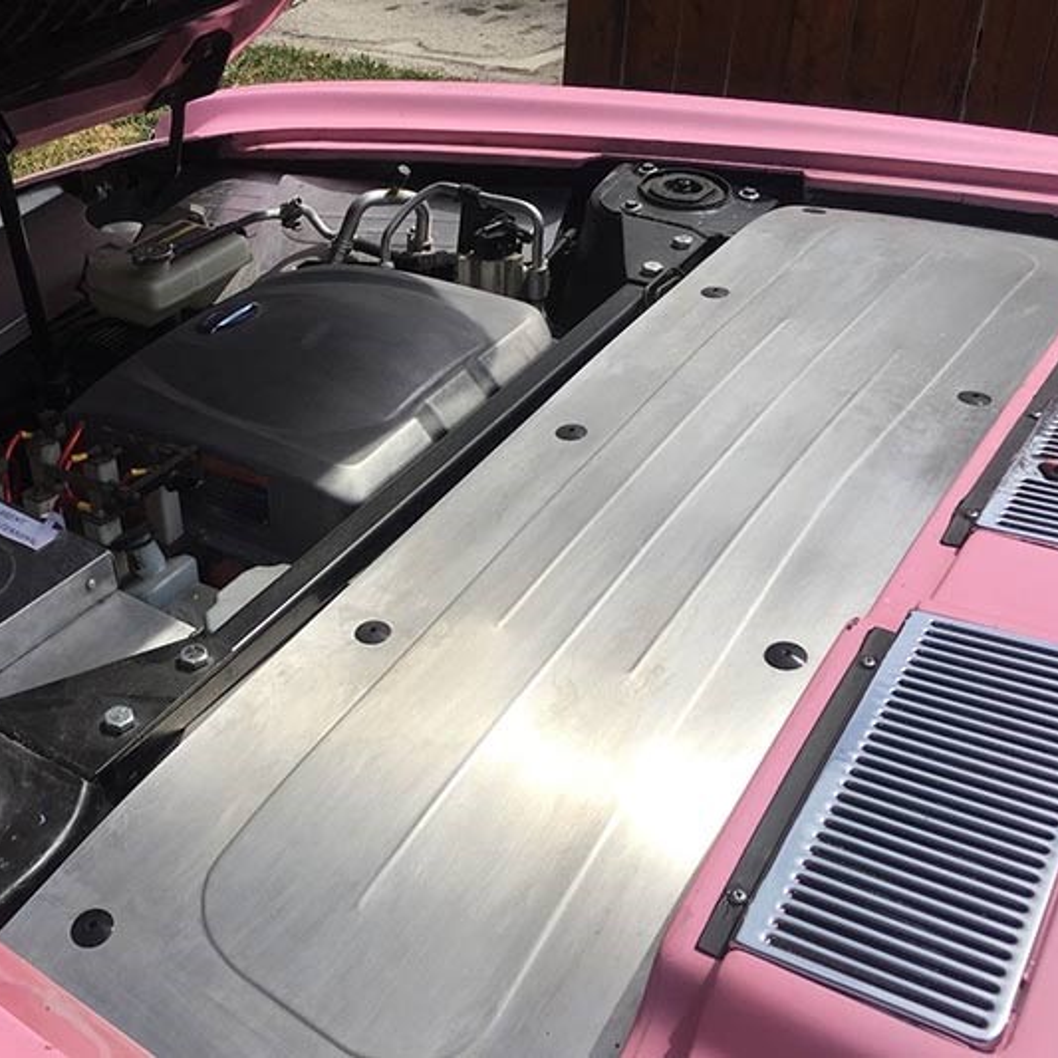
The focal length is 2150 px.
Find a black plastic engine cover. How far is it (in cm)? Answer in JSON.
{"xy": [318, 390], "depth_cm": 244.1}
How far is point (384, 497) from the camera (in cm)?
229.2
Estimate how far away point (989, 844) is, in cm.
178.9
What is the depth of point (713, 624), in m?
2.07
